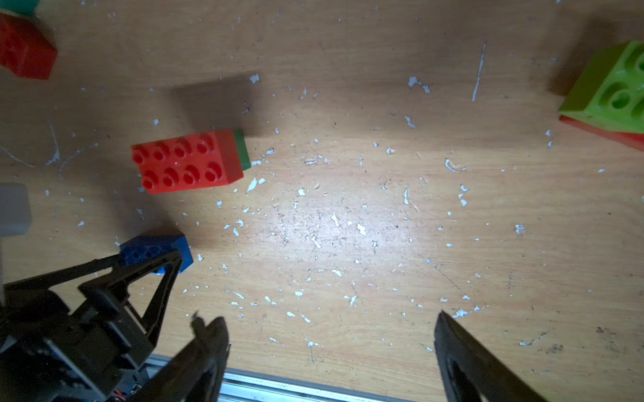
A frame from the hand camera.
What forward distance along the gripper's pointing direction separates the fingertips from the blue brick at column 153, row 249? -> Around 11.3 cm to go.
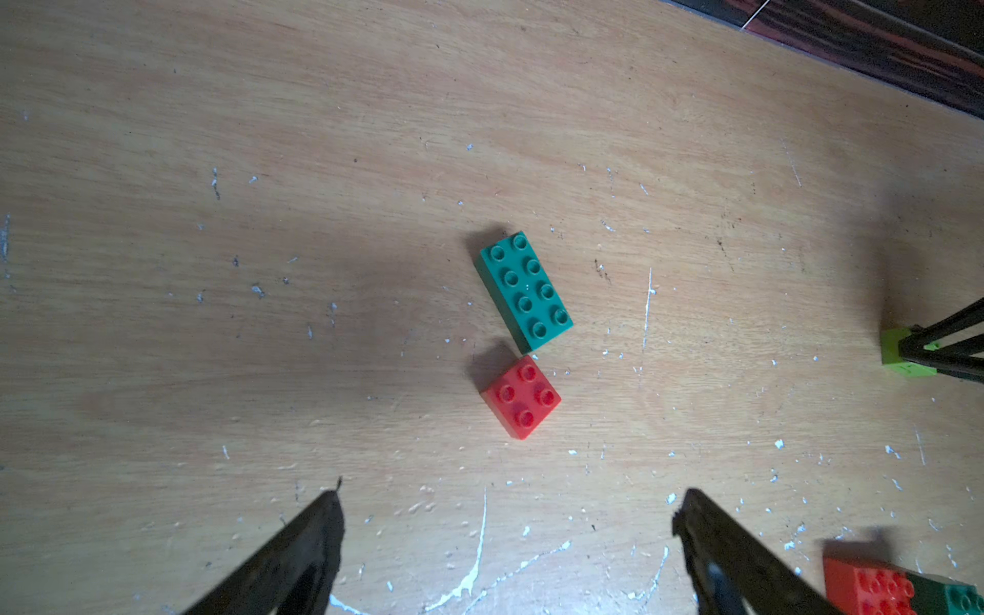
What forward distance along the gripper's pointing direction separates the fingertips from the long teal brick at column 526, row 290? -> Around 12.9 cm to go.
